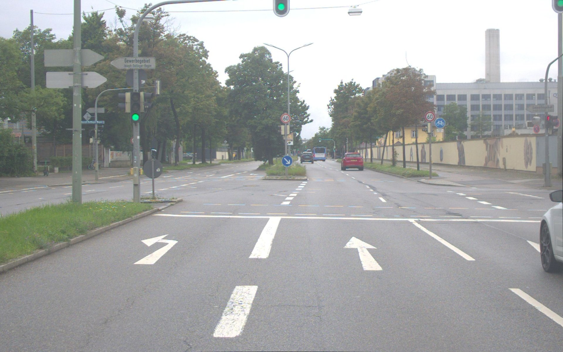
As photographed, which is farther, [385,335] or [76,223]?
[76,223]

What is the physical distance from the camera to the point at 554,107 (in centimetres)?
4469

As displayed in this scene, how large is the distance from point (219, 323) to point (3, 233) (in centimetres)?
729

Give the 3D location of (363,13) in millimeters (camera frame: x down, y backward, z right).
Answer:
(-7961, -50649, 4245)

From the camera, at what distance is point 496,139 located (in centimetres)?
7177

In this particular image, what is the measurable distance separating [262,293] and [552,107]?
36308 mm

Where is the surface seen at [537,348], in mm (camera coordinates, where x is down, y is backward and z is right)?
(1397, -8013, 2059)

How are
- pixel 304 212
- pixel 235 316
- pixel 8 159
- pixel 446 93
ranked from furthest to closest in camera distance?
1. pixel 8 159
2. pixel 446 93
3. pixel 304 212
4. pixel 235 316

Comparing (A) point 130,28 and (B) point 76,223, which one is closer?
(B) point 76,223

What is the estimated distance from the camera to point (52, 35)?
78389mm

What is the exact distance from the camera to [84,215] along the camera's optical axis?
57.7 feet

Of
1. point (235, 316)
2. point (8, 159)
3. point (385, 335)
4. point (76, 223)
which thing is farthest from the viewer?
point (8, 159)

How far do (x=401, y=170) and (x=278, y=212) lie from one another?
47.9 meters

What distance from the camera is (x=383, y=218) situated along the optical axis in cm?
2314

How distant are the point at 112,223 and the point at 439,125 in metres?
40.8

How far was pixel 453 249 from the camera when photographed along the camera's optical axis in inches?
622

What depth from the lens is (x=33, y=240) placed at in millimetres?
14228

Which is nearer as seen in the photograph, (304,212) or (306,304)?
(306,304)

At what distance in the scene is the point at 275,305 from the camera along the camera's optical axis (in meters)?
9.92

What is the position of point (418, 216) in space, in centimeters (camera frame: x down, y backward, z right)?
(105, -2399, 331)

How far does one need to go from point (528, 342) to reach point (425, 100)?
184 feet

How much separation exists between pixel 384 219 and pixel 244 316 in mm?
13949

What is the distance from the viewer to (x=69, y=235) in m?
15.7
